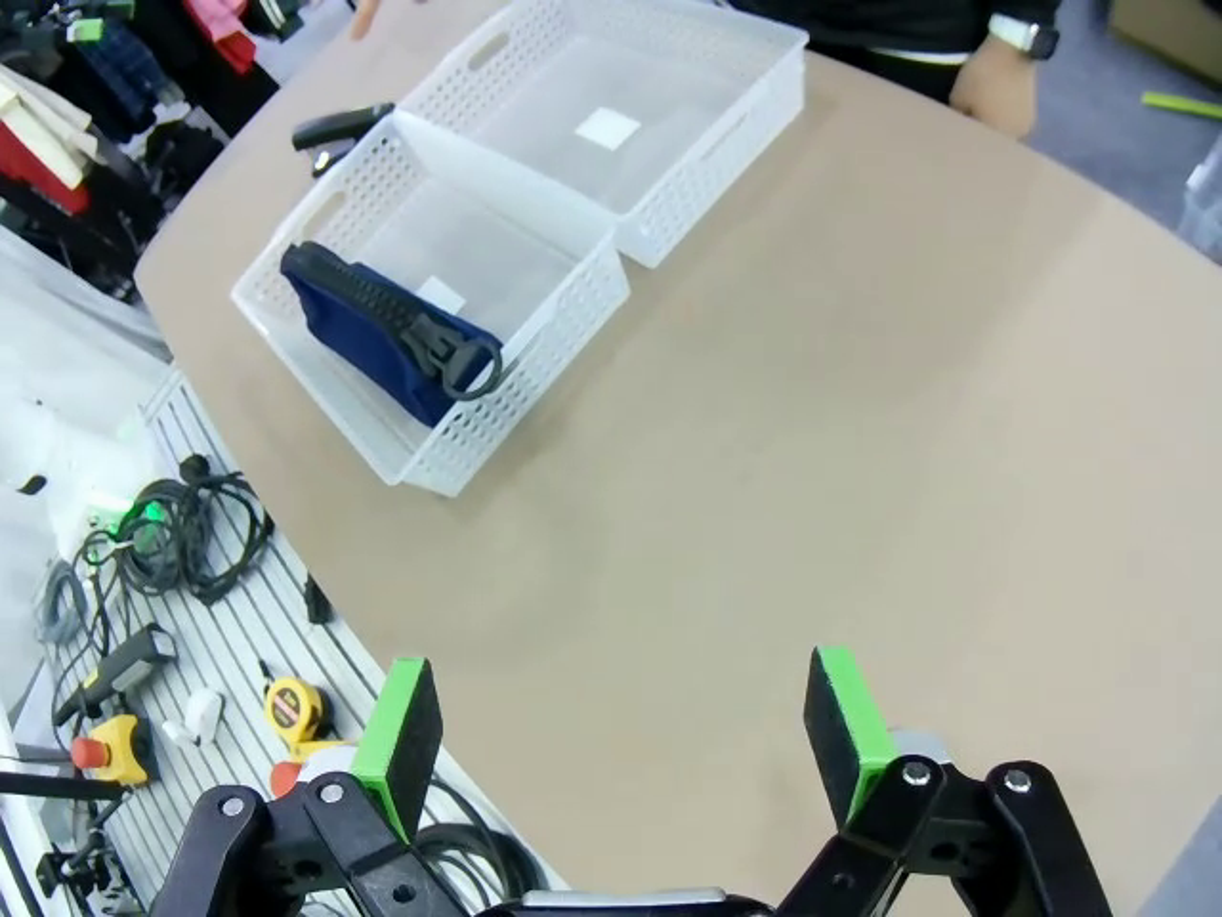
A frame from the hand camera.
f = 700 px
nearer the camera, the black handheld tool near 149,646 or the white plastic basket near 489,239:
white plastic basket
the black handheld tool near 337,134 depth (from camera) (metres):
0.624
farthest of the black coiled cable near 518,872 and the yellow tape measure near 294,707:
yellow tape measure
